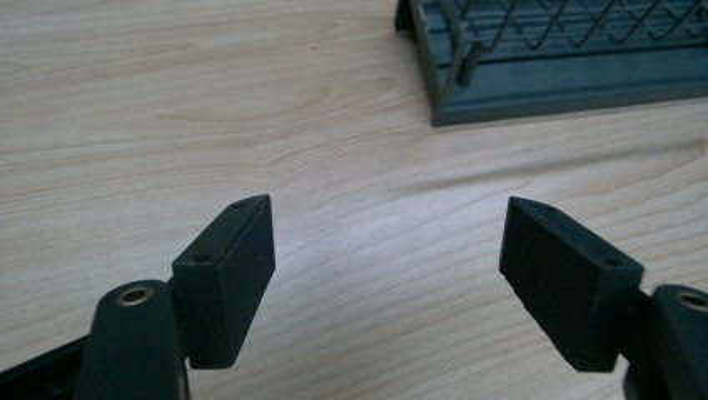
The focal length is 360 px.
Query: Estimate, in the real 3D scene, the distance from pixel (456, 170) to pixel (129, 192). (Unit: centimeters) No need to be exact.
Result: Close to 17 centimetres.
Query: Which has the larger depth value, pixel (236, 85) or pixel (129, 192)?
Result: Pixel (236, 85) sits farther back.
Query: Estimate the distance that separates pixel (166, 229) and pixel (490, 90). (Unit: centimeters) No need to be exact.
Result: I'd say 19 centimetres.
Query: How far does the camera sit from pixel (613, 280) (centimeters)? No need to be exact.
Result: Roughly 7 centimetres from the viewpoint.
